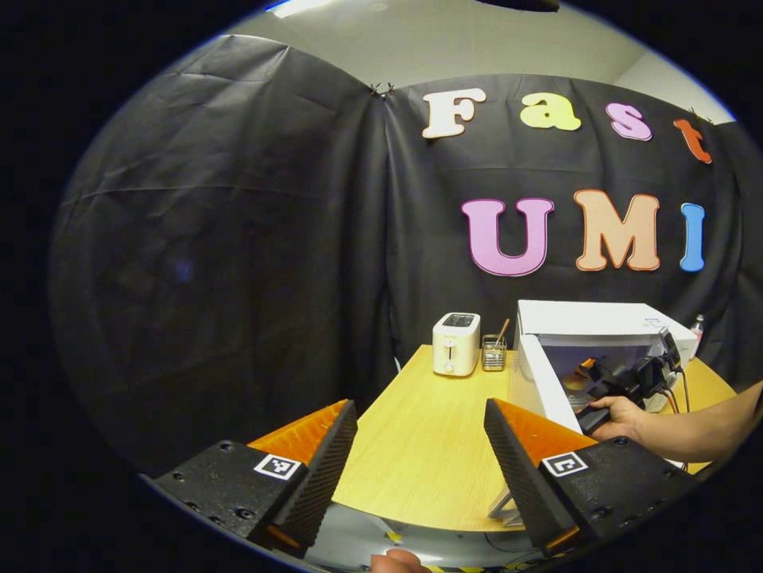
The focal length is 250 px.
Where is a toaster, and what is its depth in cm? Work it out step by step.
Position in the image: (455, 344)
Opposite edges: (432, 344), (479, 344)
Size in the image = 479 - 432 = 47 px
Real size ≈ 12.7 cm
Depth = focal length × real size / size in the image = 250 × 12.7 / 47 = 67.6 cm
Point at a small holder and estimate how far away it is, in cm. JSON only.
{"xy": [494, 355], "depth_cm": 70.9}
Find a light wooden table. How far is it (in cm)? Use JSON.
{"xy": [421, 446], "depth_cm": 40.7}
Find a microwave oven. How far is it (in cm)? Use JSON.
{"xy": [595, 335], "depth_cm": 37.7}
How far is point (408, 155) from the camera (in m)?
0.883
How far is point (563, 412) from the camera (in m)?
0.199
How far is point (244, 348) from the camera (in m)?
0.449
